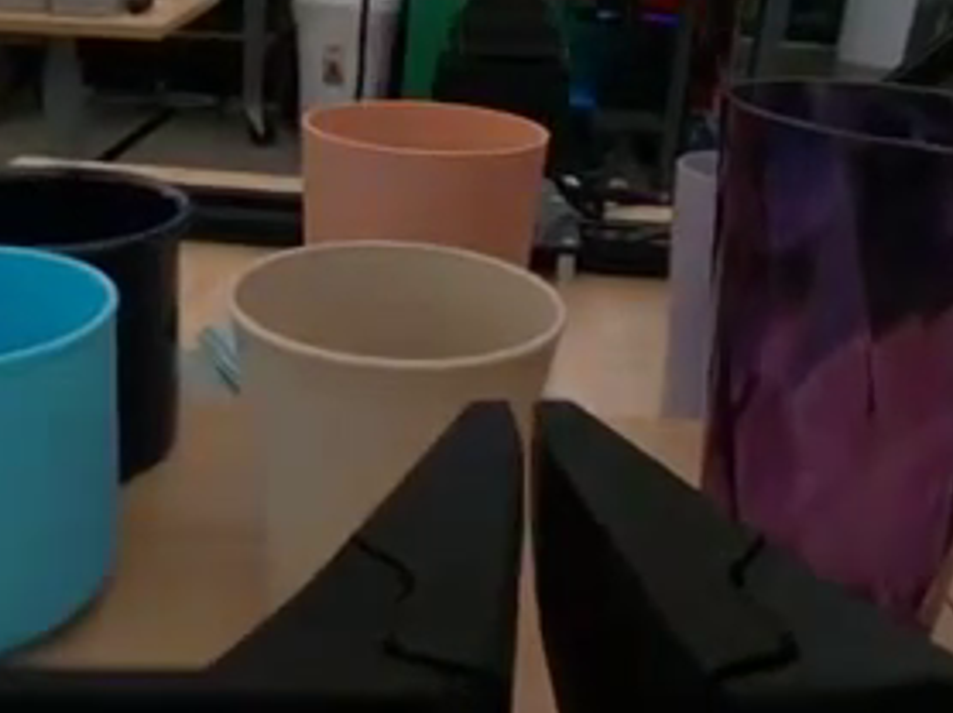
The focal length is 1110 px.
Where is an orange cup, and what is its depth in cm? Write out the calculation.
Pixel: (419, 169)
Opposite edges: (302, 164), (540, 189)
Span in pixels = √((540 − 302)² + (189 − 164)²) = 239 px
Physical span ≈ 7.4 cm
Depth = focal length × physical span / span in pixels = 1110 × 7.4 / 239 = 34.4 cm
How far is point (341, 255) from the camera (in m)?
0.306
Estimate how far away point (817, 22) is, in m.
5.469
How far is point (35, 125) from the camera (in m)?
4.618
